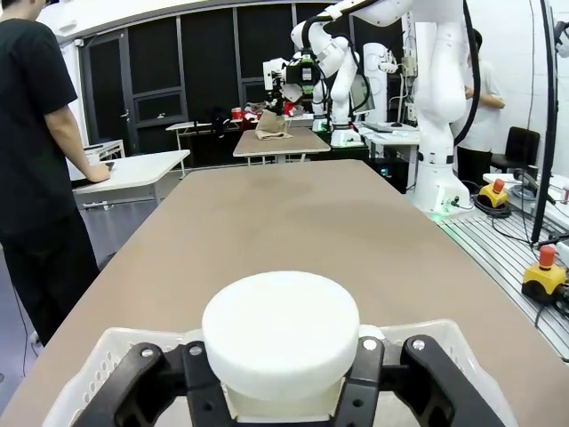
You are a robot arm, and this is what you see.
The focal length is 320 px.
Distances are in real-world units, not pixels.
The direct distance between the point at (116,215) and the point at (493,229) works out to 364.1 centimeters.
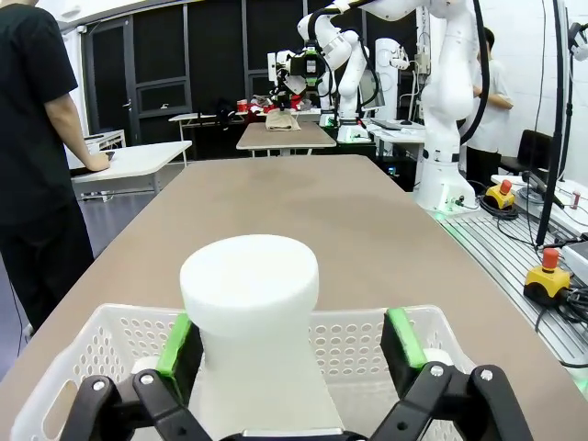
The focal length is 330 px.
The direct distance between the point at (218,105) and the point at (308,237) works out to 393.0 centimeters.
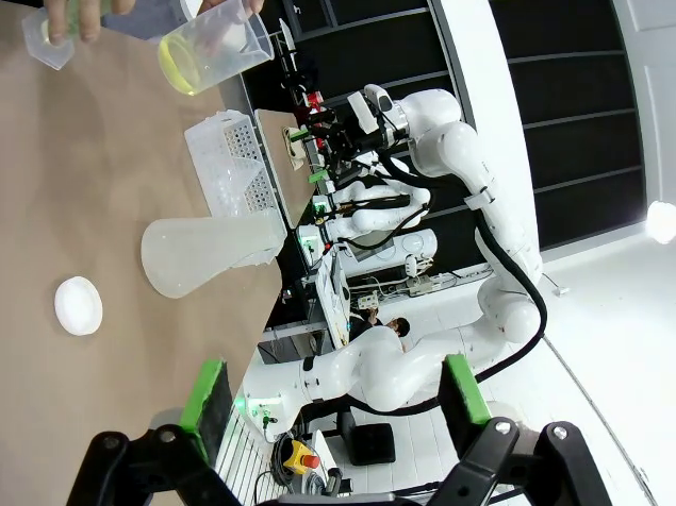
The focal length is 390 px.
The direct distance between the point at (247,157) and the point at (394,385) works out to 59.1 centimeters.
